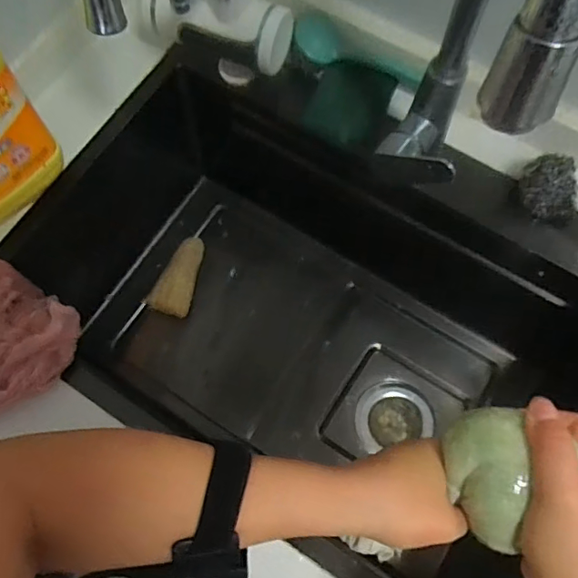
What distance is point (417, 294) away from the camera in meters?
0.738

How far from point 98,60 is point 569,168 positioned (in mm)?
530

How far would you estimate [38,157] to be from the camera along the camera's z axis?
51.5 cm

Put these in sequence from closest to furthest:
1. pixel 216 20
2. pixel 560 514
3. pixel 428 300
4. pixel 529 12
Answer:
pixel 529 12 → pixel 560 514 → pixel 216 20 → pixel 428 300

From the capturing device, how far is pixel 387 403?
0.708 m

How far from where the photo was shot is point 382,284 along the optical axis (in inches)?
29.55

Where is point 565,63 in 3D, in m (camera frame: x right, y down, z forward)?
(0.105, -0.085, 0.213)

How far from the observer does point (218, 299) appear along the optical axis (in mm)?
732

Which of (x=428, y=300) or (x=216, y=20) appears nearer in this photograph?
(x=216, y=20)

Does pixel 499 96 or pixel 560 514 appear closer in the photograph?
pixel 499 96

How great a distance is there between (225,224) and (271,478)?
1.767ft

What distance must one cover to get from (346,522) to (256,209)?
1.845 feet

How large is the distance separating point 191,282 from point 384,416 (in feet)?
1.082

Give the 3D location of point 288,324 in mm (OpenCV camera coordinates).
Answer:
(-2, 54, 739)

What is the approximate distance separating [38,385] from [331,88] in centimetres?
44.6

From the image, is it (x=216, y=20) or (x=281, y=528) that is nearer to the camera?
(x=281, y=528)

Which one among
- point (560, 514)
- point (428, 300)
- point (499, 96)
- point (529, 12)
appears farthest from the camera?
point (428, 300)

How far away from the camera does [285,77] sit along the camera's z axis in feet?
1.975

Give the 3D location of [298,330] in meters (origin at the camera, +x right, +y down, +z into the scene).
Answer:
(0.012, 0.063, 0.736)

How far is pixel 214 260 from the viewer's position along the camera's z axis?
0.748 metres

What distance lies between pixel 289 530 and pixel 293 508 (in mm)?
12

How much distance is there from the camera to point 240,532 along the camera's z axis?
0.838 feet

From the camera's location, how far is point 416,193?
0.597 m
